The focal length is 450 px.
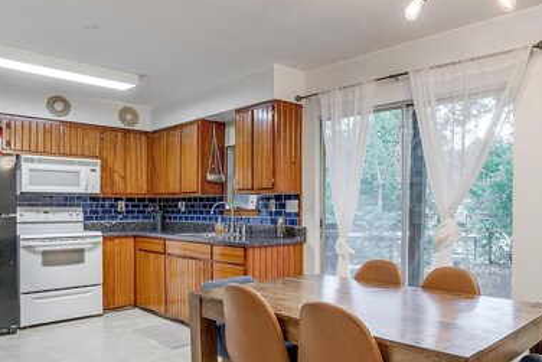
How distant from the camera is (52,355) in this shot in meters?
3.95

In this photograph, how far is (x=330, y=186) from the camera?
4.14 metres

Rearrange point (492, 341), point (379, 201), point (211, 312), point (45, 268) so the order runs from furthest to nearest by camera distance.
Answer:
1. point (45, 268)
2. point (379, 201)
3. point (211, 312)
4. point (492, 341)

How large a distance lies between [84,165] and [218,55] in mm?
2436

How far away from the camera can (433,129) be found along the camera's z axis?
3.18 metres

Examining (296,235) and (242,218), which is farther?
(242,218)

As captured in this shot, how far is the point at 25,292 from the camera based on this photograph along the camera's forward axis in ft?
15.8

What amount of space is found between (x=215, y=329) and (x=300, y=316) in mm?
926

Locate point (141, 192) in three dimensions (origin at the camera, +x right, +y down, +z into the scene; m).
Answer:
(-1.61, 0.17, 6.10)

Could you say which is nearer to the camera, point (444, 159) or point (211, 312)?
point (211, 312)

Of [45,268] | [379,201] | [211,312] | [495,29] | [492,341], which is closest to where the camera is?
[492,341]

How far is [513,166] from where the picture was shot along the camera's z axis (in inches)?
110

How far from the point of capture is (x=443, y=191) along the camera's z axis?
10.1 ft

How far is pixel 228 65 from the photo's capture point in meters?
4.33

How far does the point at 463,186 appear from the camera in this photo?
2.97m

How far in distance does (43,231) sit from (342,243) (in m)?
3.38

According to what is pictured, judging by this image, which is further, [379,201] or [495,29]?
[379,201]

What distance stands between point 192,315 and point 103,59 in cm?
280

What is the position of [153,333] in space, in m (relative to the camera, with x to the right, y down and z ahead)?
(-1.11, 1.49, 4.47)

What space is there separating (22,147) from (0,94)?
22.5 inches

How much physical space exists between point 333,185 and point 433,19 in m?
1.57

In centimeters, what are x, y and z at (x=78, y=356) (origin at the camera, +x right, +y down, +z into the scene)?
(-154, 145, 388)

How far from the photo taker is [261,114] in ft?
14.5
